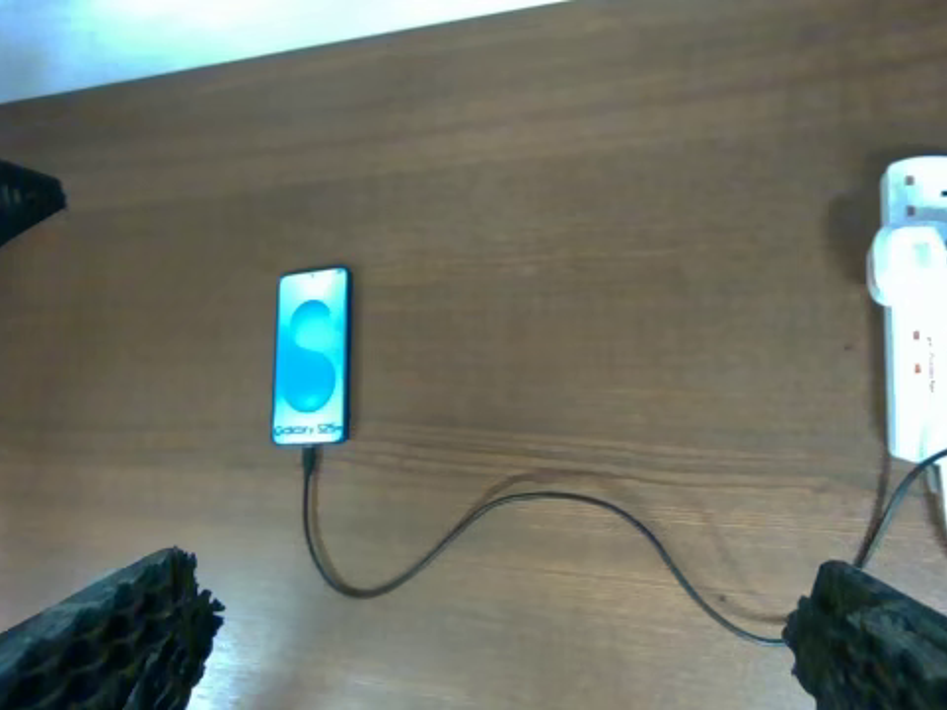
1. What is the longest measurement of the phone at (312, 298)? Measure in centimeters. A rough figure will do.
16 cm
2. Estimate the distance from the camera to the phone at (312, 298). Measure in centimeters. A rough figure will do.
58 cm
